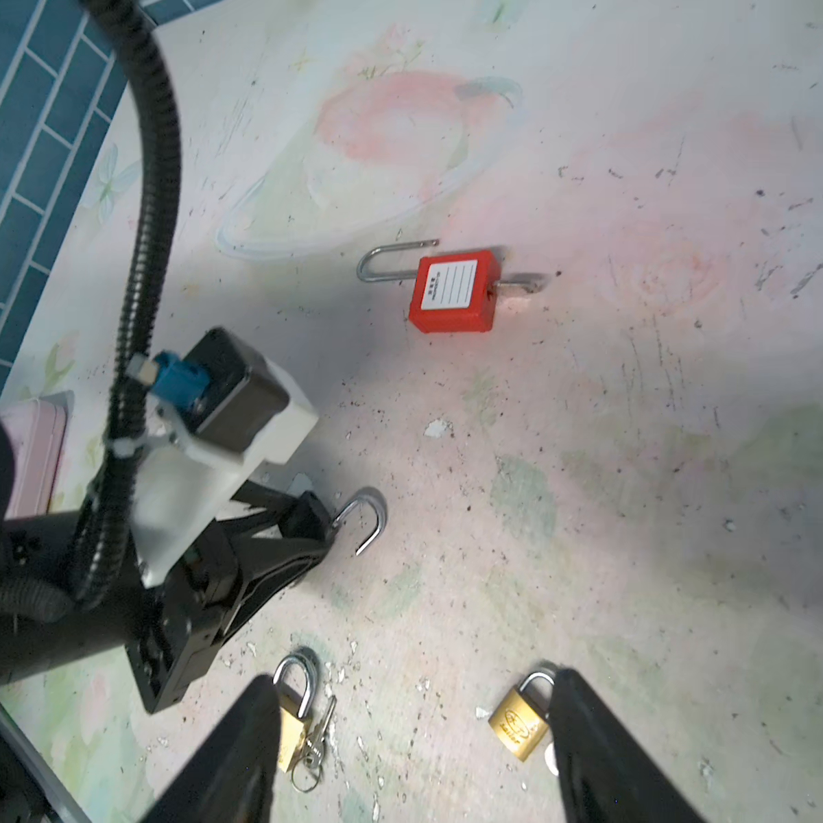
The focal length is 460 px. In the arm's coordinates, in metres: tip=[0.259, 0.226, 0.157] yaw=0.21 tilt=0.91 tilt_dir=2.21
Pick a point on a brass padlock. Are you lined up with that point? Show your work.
Brass padlock: pixel (293, 710)
Spot straight below the gripper: (551, 644)
Gap right in the picture ≈ -0.146 m
Gap up in the picture ≈ -0.036 m
Picture right, in the arm's axes = (cos(yaw), sin(yaw)) = (cos(0.21), sin(0.21)) = (0.978, 0.208)
Picture up, in the arm's axes = (-sin(yaw), cos(yaw)) = (-0.208, 0.978)
Move = gap right × picture right + gap up × picture up = -0.146 × (0.978, 0.208) + (-0.036) × (-0.208, 0.978) = (-0.135, -0.066) m
Target = tip + move = (0.259, 0.226) + (-0.135, -0.066) = (0.124, 0.160) m
Distance to move = √((-0.135)² + (-0.066)²) = 0.150 m
Lined up (within 0.02 m)? 0.150 ≥ 0.02, so no
